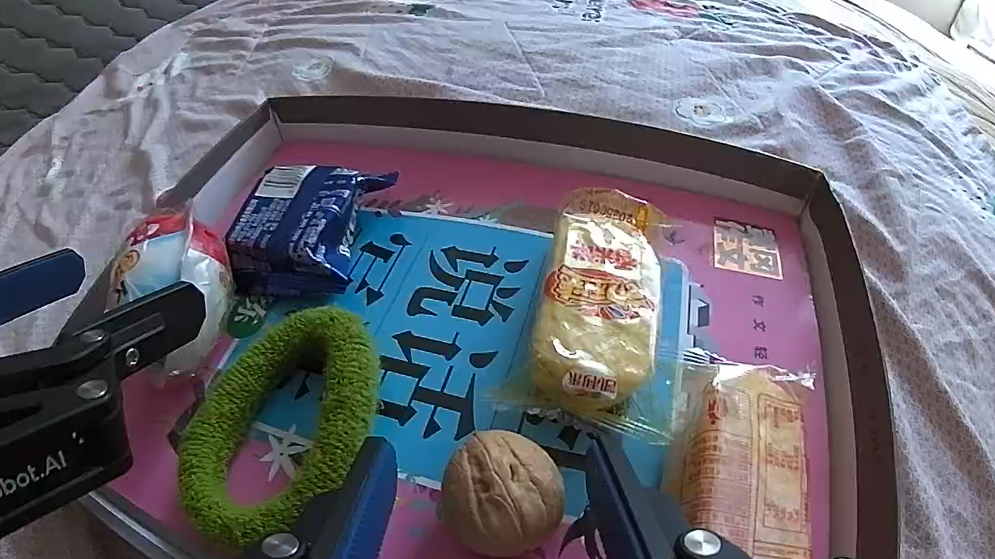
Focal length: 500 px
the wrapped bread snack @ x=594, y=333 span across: 0.038 metres
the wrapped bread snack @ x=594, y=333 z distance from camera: 0.145 metres
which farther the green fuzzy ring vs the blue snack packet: the blue snack packet
